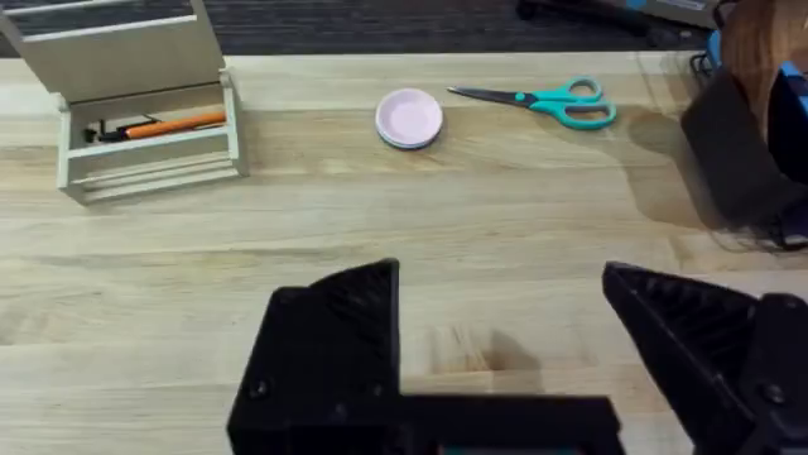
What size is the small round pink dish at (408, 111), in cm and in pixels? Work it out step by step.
Real span ≈ 8.1 cm
Edge pixels: (375, 118), (442, 118)
Span in pixels = 442 - 375 = 67 px
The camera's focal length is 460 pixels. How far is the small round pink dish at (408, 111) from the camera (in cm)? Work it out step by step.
Depth = focal length × real span / span in pixels = 460 × 8.1 / 67 = 55.6 cm
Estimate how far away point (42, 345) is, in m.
0.456
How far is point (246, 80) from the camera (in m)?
0.591
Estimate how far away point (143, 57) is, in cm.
49.0
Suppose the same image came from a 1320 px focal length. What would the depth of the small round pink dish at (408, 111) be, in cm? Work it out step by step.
Depth = focal length × real span / span in pixels = 1320 × 8.1 / 67 = 159.6 cm
